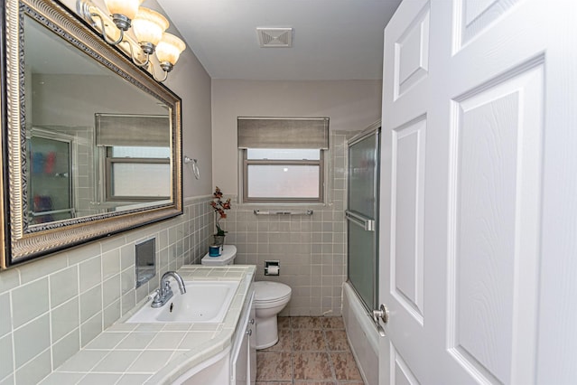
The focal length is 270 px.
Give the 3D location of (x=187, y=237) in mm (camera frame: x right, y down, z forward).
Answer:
(-723, 319, 1953)

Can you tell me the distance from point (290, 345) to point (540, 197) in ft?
7.65

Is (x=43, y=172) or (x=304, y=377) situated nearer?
(x=43, y=172)

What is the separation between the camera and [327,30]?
72.2 inches

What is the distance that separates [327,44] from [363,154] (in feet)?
2.85

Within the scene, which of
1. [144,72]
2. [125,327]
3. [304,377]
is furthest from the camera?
[304,377]

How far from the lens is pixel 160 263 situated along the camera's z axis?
60.2 inches

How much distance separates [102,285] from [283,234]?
1.84m

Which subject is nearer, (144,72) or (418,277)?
(418,277)

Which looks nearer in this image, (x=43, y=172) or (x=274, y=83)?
(x=43, y=172)

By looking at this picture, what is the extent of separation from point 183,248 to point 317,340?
4.71 feet

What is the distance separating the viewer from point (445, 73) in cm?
64

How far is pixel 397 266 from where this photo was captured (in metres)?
0.92

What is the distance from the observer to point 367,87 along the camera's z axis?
2.73m

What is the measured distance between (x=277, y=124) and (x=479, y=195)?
2.34m

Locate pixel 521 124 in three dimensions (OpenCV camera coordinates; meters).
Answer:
(0.39, -0.11, 0.45)

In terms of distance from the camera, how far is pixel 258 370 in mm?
2008

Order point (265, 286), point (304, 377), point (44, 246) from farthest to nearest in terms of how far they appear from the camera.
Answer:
point (265, 286), point (304, 377), point (44, 246)

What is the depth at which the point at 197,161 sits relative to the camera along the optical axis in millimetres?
2231

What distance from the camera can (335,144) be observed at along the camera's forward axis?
275 cm

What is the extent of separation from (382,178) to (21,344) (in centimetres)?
121

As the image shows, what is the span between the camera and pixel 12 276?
0.70m

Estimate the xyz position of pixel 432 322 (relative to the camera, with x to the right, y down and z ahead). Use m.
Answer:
(0.36, 0.33, 0.69)
